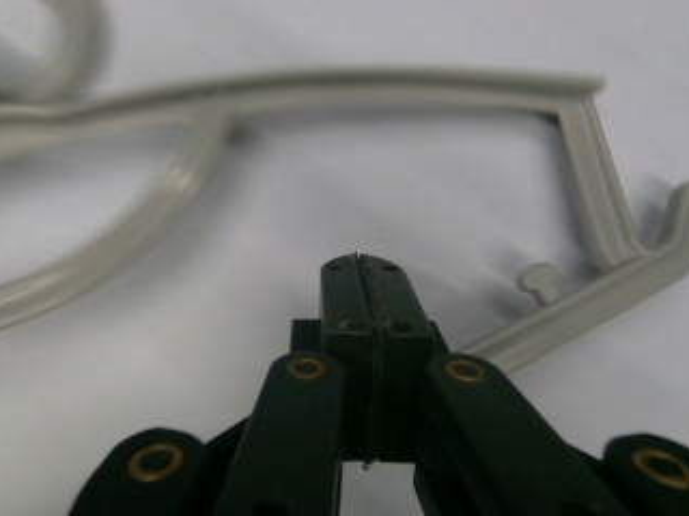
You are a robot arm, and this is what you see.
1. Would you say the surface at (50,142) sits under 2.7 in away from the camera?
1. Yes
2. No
2
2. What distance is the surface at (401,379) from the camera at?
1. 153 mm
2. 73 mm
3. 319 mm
2
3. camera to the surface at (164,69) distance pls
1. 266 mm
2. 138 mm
2
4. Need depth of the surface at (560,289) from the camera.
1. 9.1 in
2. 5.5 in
2
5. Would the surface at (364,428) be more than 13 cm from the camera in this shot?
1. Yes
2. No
2
